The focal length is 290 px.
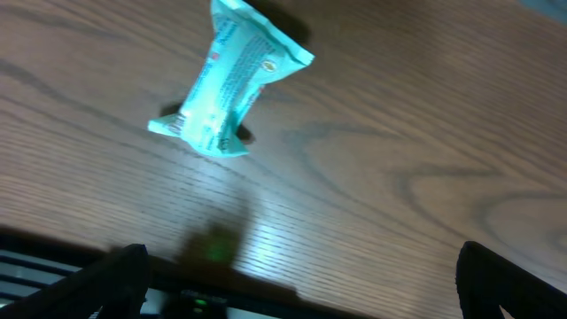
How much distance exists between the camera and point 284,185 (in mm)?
270

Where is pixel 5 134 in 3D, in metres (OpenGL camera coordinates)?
(-0.237, 0.022, -0.241)

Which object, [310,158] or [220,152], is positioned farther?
[310,158]

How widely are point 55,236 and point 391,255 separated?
33.2 centimetres

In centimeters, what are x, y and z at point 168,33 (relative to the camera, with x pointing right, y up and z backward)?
(-9.3, 10.1, -22.7)

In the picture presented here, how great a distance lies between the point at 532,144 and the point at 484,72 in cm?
9.2

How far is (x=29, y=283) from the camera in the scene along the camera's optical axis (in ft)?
0.86

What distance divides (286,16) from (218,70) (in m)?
0.08

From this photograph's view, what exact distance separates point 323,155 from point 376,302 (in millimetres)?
183

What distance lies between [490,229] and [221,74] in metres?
0.31

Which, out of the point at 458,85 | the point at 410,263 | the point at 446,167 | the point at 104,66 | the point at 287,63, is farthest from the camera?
the point at 410,263

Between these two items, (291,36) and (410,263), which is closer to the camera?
(291,36)

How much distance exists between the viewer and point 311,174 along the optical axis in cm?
26.9

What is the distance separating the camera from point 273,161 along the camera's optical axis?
263mm

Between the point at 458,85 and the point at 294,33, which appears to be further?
the point at 458,85

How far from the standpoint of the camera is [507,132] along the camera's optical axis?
0.888 feet

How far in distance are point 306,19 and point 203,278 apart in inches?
10.36

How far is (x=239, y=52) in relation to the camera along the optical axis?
19.7 cm

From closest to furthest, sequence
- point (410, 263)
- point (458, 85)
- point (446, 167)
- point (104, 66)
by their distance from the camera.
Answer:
point (104, 66) < point (458, 85) < point (446, 167) < point (410, 263)

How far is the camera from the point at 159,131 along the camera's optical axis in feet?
0.74

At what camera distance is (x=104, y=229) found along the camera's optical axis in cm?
27.2

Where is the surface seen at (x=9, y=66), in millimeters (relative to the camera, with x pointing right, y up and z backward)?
(-219, 74, -226)

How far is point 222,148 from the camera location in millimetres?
219
